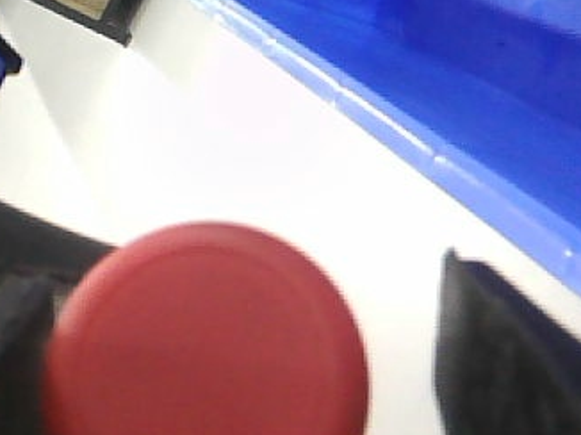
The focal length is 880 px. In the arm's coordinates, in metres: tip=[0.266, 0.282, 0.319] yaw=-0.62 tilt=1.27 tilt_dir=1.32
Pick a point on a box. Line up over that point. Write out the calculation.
Box: at (576, 114)
Going straight down, the gripper lands at: (250, 334)
Gap right in the image: about -0.067 m (measured in the arm's xy plane; from this camera angle, the point appears right of the landing spot)
Gap up in the image: about 0.241 m
Image right, in the arm's axes = (cos(yaw), sin(yaw)) = (cos(-0.62), sin(-0.62)) = (0.814, -0.581)
Image up, in the arm's axes = (-sin(yaw), cos(yaw)) = (0.581, 0.814)
Move = gap right * image right + gap up * image up = -0.067 * (0.814, -0.581) + 0.241 * (0.581, 0.814) = (0.085, 0.235) m
Target = tip + move = (0.266, 0.282) + (0.085, 0.235) = (0.351, 0.517) m
Length of the move = sqrt(0.085^2 + 0.235^2) = 0.250 m
Lined up already (within 0.02 m)? 0.250 >= 0.02, so no
